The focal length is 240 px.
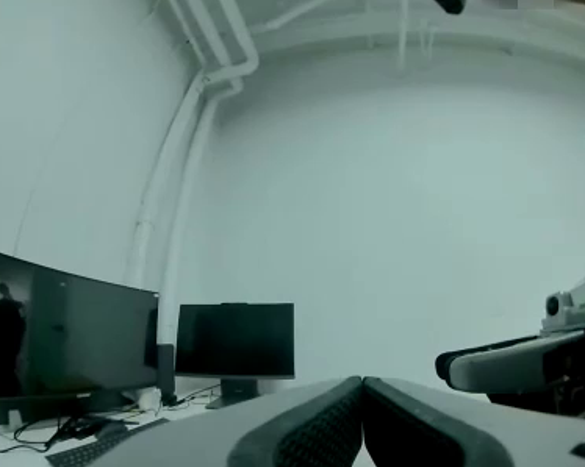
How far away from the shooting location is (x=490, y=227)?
1.039 meters

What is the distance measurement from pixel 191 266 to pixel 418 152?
1566mm

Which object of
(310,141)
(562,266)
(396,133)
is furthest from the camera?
(310,141)

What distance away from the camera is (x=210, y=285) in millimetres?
1418

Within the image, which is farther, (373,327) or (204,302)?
(204,302)

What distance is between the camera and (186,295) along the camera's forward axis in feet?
4.379

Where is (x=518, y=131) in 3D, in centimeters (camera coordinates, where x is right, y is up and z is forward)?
(155.4, 82.5, 117.0)

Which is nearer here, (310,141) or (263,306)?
(263,306)

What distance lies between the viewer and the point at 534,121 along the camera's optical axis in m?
1.155

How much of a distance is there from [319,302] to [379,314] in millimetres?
316

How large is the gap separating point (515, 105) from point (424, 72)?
80.2 centimetres

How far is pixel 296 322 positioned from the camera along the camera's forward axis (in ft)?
3.876

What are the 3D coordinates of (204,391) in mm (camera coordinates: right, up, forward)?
(-482, -761, 1042)

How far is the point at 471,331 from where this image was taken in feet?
2.909

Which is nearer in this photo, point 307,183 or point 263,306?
point 263,306

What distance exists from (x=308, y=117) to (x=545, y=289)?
194.1 centimetres

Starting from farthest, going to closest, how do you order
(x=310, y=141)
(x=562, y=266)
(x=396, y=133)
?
1. (x=310, y=141)
2. (x=396, y=133)
3. (x=562, y=266)

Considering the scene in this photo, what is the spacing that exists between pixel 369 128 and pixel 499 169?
35.99 inches

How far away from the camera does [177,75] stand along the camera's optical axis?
1444 millimetres

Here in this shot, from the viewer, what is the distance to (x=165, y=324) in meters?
1.096

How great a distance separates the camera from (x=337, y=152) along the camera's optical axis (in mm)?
1519

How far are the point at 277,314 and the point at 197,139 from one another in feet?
4.174

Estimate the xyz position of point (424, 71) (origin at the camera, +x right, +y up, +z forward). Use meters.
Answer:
(1.025, 1.448, 1.640)
